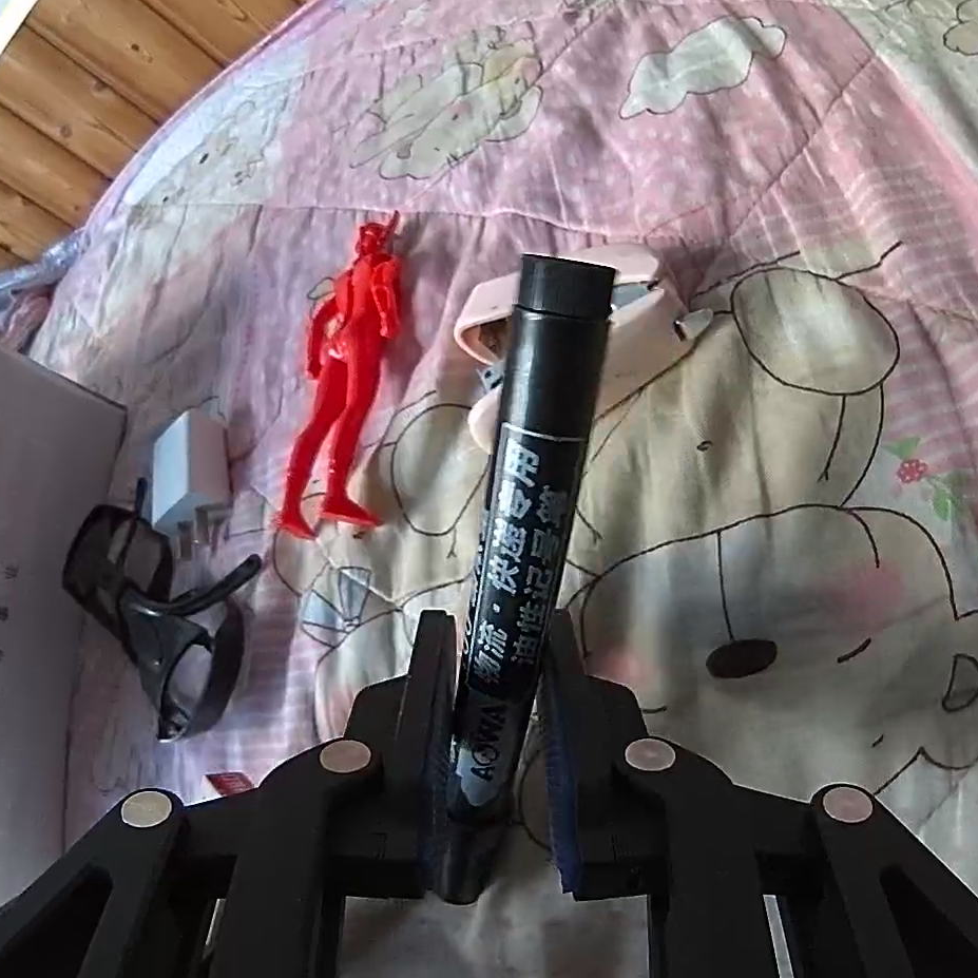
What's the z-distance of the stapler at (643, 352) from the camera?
around 14.6 centimeters
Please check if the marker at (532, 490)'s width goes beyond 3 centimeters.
nope
